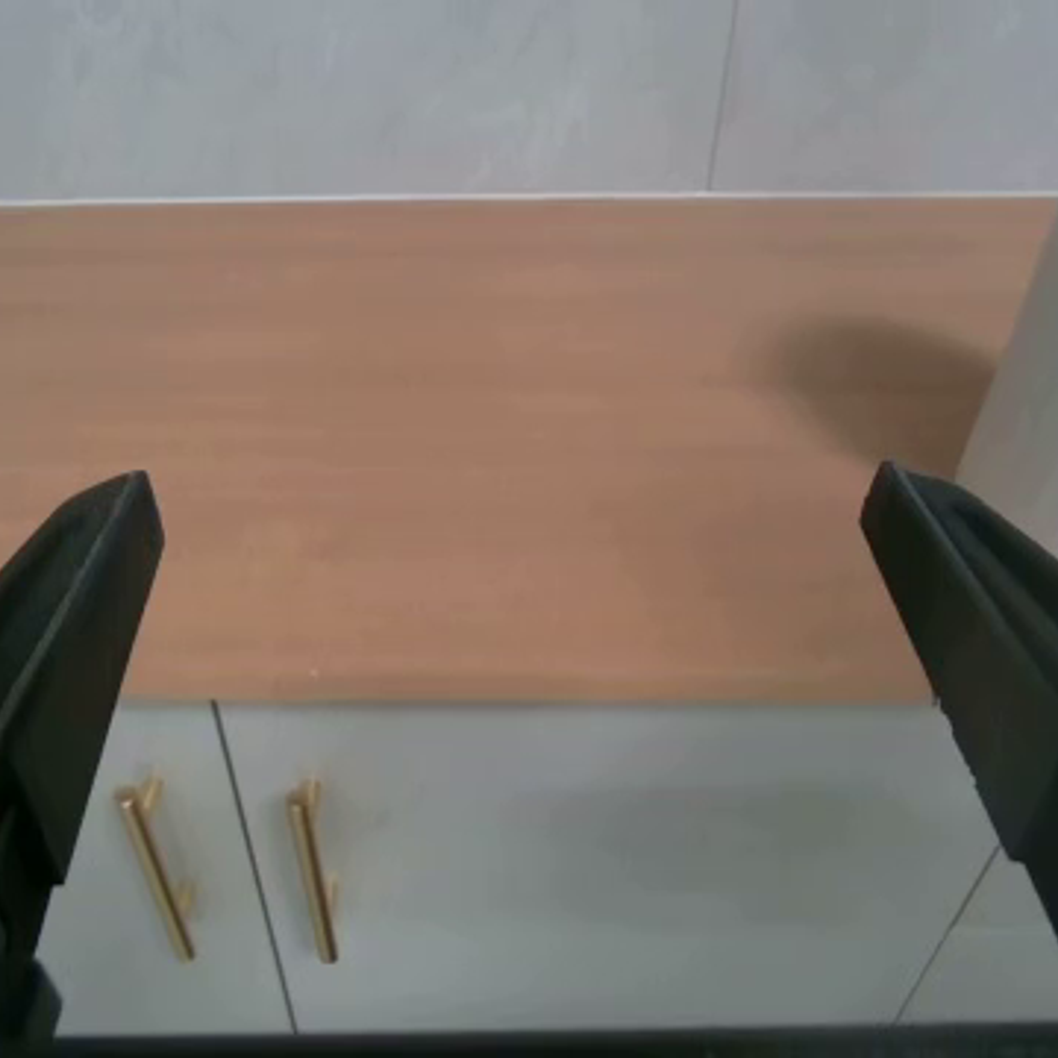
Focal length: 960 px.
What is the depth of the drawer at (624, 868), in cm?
53.5
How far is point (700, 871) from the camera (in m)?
0.527
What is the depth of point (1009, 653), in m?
0.097
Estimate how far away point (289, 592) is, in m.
0.441
